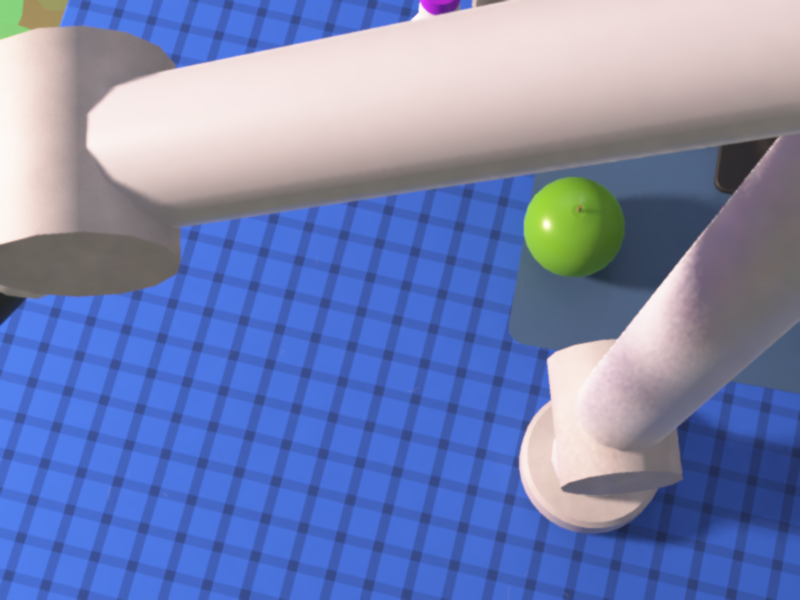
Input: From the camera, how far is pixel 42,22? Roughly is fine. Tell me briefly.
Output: Approximately 2.3 m.
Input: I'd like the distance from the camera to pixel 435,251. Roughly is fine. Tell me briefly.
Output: 1.3 m or so.
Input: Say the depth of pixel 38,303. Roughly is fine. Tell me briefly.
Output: 1.3 m, roughly.
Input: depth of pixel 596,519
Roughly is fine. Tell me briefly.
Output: Approximately 1.2 m.
